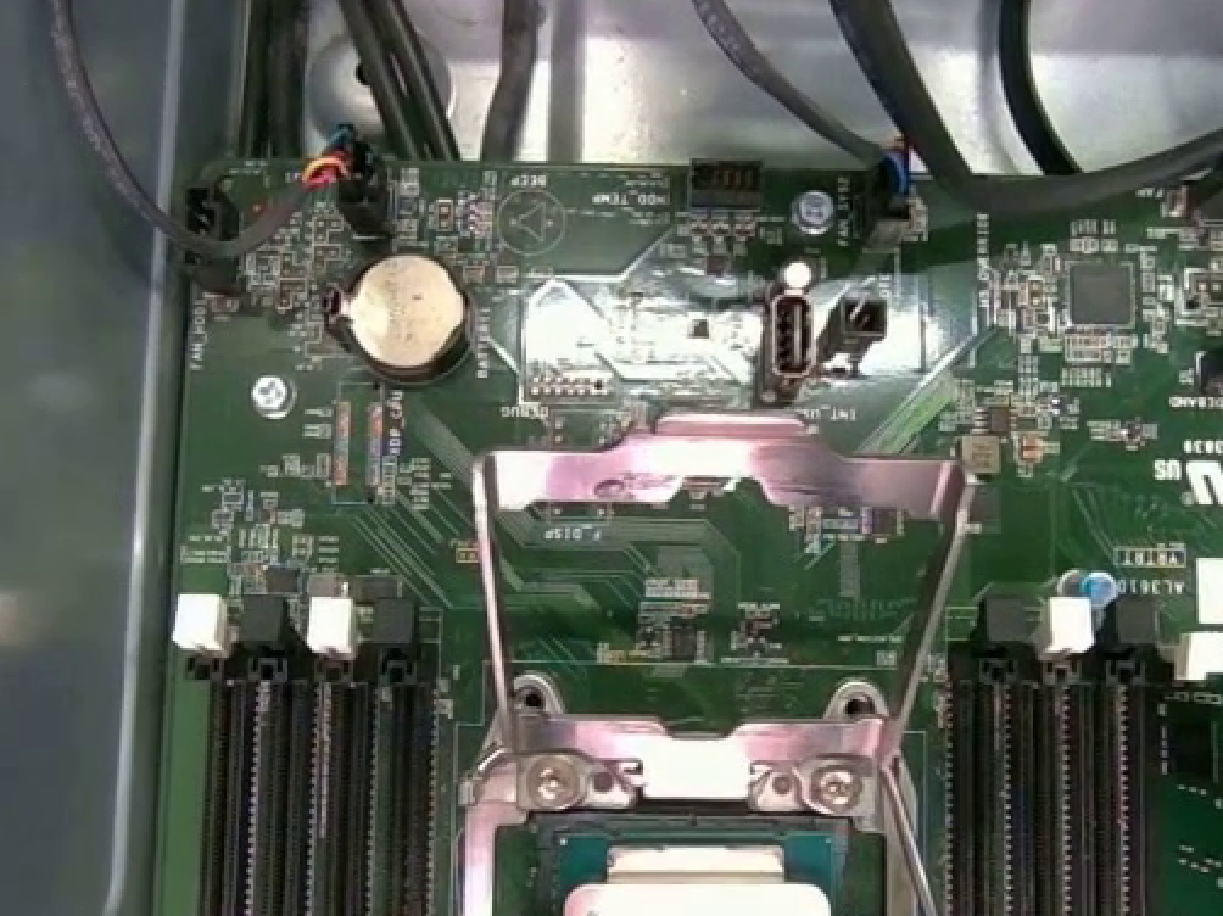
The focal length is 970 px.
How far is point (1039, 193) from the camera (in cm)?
16.4
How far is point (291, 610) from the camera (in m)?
0.154
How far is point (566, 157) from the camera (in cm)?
18.9
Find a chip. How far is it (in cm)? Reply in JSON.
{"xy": [1099, 286], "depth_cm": 17.1}
